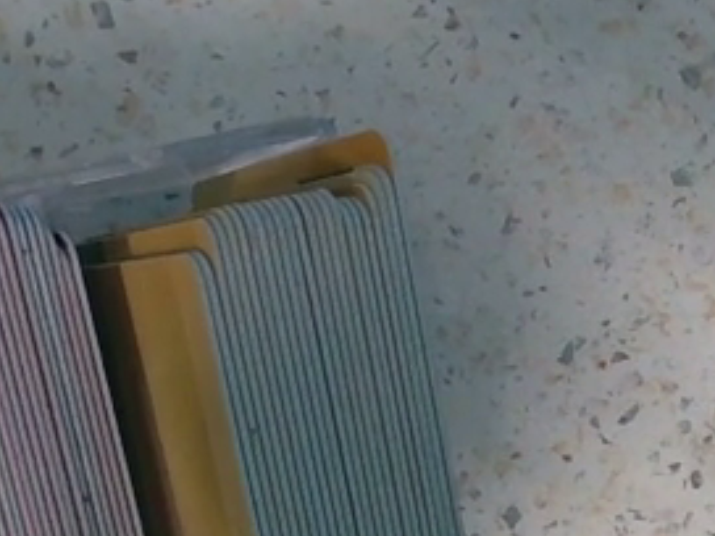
Query: Point (495, 356) is how far from the camera? A rough figure will do.
Result: 0.18 m.
Query: Compute the depth of point (248, 327) in camera coordinates. A rough figure will do.
Result: 0.10 m.
Query: What's the front-to-back distance from point (14, 503) to point (492, 35), relative to the camera? A rough figure will do.
Result: 0.07 m.
Query: Camera-to-point (77, 43) range? A rough figure will do.
Result: 0.18 m.
